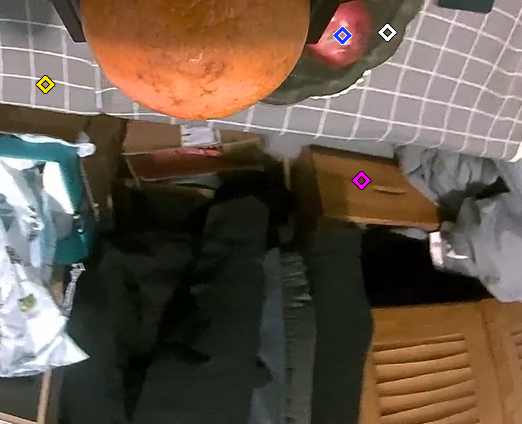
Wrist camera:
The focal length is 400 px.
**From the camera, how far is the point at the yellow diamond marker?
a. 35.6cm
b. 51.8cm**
a

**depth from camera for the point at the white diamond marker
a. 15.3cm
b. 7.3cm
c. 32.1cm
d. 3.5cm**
c

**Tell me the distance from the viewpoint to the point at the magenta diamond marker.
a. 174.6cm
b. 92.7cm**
b

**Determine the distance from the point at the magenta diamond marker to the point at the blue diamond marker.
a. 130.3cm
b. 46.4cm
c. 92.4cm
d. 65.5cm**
d

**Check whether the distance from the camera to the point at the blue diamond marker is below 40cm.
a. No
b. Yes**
b

